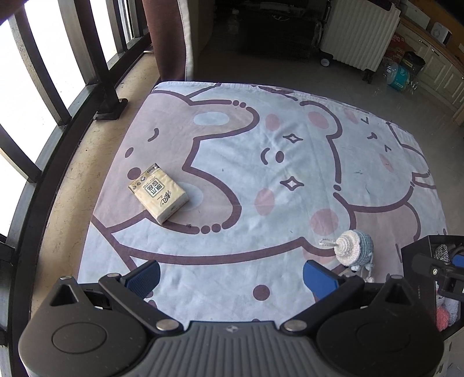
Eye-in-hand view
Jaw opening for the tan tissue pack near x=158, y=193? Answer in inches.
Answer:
About 2.1in
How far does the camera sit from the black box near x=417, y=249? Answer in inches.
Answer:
About 9.8in
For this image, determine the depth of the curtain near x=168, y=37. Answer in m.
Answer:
About 0.355m
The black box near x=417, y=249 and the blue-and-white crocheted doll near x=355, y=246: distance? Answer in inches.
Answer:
About 5.6in
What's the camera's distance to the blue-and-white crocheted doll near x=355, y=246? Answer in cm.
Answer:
About 23.7cm
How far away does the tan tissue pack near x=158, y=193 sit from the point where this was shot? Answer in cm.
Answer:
About 27.8cm
